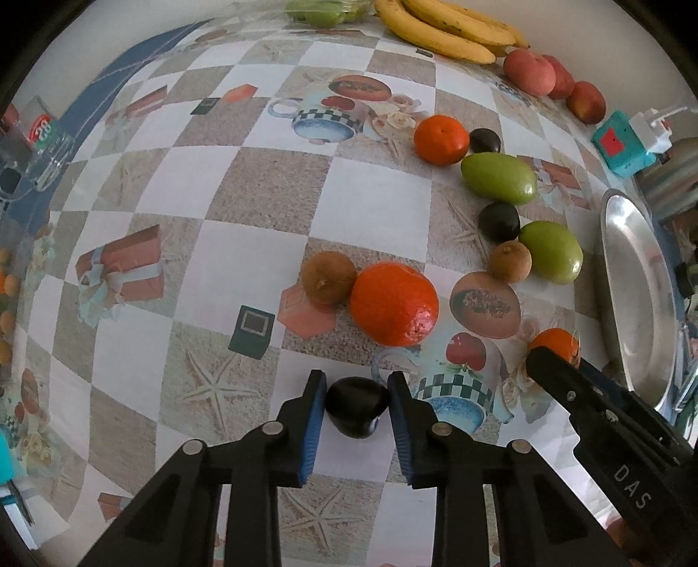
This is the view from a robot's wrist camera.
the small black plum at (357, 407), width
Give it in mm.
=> 26
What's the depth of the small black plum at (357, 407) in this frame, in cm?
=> 10.6
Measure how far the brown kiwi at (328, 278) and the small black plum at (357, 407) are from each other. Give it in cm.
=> 5.7
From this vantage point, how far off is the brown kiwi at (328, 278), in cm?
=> 11.9
